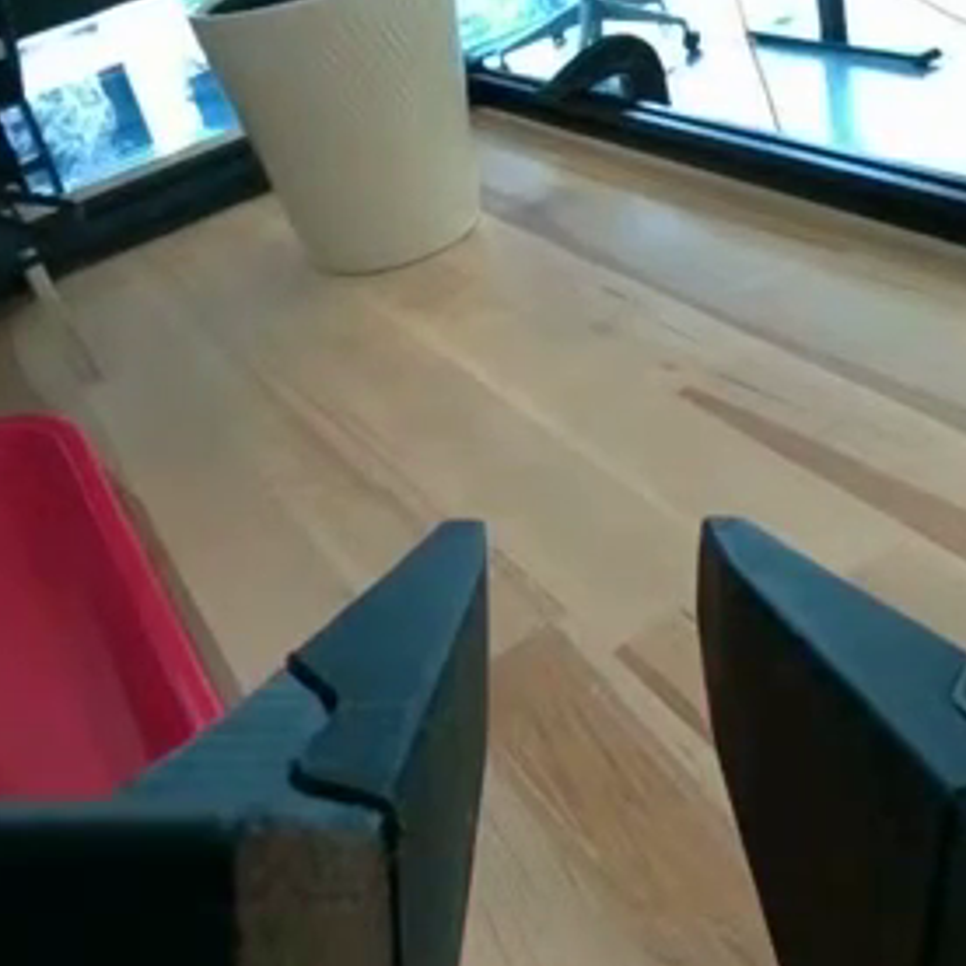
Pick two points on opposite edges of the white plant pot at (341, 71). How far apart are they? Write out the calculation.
Physical span ≈ 10.4 cm
Edges: (255, 141), (463, 81)
Apparent span = √((463 - 255)² + (141 - 81)²) = 216 px
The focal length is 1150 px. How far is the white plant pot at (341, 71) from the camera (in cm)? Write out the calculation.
Depth = focal length · physical span / apparent span = 1150 · 10.4 / 216 = 55.4 cm
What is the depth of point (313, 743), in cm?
6.4
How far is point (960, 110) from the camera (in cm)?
281.8
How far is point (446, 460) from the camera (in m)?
0.41
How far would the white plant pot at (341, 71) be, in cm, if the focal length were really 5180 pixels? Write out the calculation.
Depth = focal length · physical span / apparent span = 5180 · 10.4 / 216 = 249.4 cm
